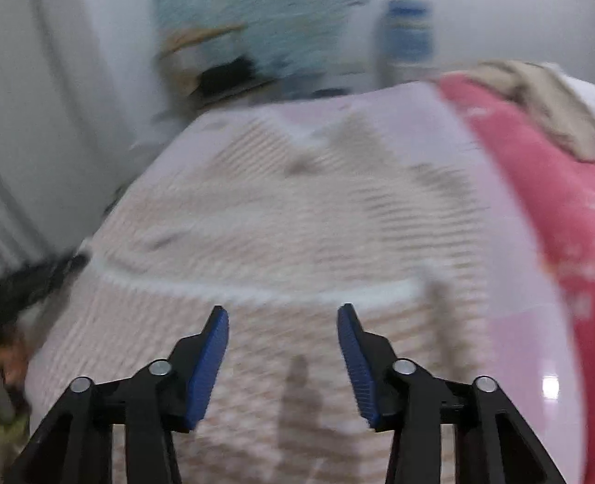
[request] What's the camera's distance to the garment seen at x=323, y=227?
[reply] about 253 mm
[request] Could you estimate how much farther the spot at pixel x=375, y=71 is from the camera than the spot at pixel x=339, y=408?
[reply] about 1363 mm
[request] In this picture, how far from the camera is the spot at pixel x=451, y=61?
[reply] about 1252 mm
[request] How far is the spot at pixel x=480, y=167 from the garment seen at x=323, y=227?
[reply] about 225 mm
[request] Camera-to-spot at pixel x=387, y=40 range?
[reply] about 1344 mm
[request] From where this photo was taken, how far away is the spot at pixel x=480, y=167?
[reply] about 293 mm
